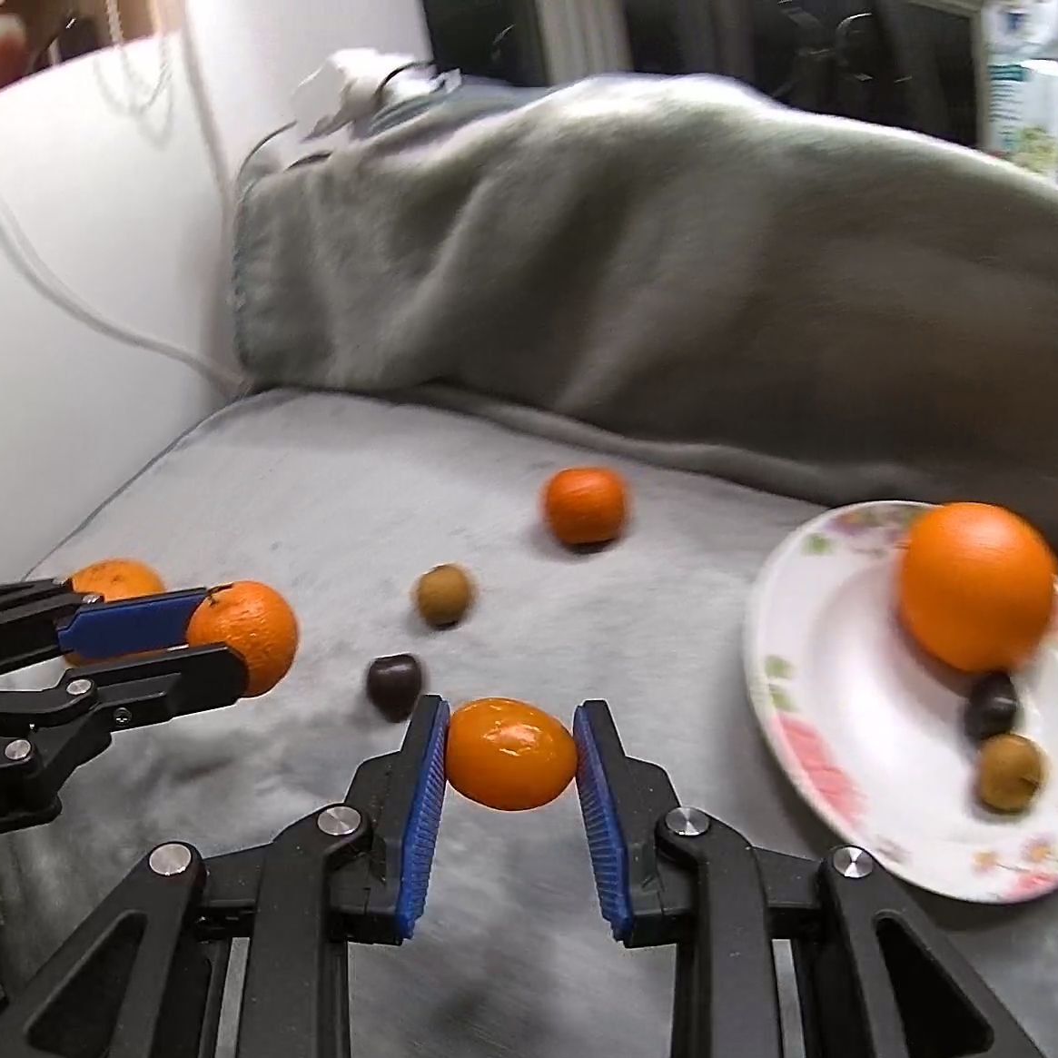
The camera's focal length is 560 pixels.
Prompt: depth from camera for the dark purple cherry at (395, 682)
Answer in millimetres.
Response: roughly 203 mm

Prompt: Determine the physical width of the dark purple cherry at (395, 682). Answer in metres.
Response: roughly 0.024 m

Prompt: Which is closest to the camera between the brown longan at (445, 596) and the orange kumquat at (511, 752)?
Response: the orange kumquat

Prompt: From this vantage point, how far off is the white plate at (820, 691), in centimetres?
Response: roughly 17.4 cm

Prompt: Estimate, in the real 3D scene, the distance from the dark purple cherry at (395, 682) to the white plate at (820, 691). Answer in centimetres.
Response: roughly 15.6 cm

